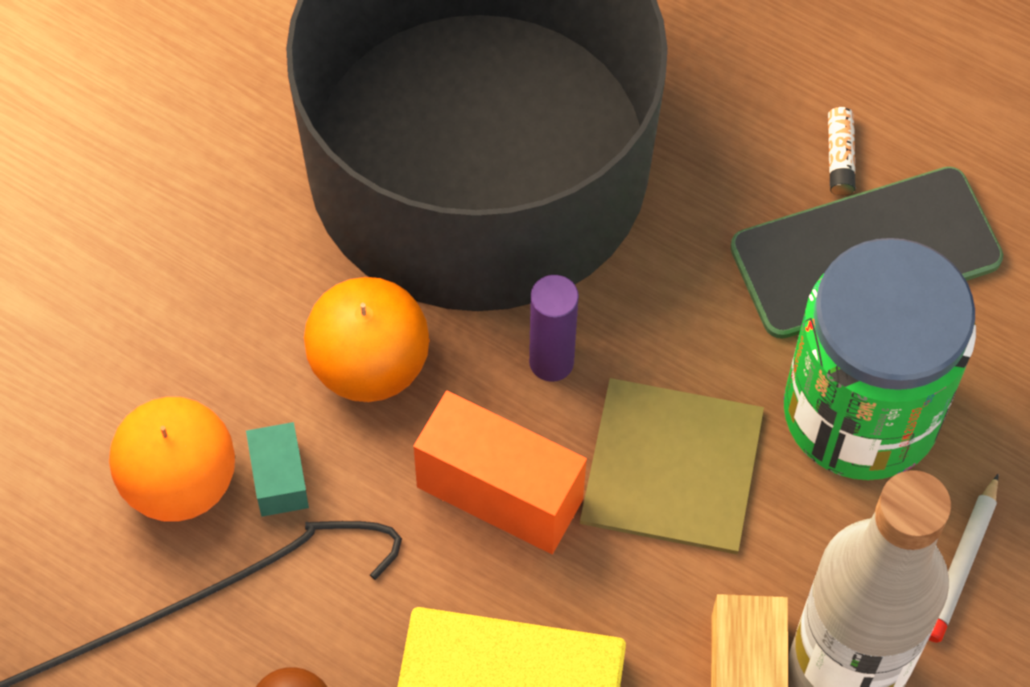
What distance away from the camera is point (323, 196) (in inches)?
51.21

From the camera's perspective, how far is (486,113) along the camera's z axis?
1.38 metres

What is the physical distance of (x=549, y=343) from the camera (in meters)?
1.27

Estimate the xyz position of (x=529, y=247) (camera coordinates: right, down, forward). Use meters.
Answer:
(0.007, -0.050, 1.264)

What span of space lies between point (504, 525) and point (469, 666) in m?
0.09

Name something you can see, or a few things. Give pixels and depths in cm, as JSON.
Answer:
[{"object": "phone", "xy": [834, 227], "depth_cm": 134.2}]

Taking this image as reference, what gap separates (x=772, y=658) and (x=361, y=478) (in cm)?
24.0

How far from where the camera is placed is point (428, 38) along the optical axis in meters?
1.40

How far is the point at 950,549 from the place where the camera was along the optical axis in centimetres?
126.8

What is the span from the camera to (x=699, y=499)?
1.27 meters

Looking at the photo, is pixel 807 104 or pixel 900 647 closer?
pixel 900 647

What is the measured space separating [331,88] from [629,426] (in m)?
0.27

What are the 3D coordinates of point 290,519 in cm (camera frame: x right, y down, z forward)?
(-11.9, 9.3, 127.3)

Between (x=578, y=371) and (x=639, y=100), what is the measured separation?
16.4 cm

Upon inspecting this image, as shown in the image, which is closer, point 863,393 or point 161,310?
point 863,393

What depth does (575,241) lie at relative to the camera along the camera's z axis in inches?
50.52

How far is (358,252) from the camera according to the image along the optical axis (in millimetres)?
1317
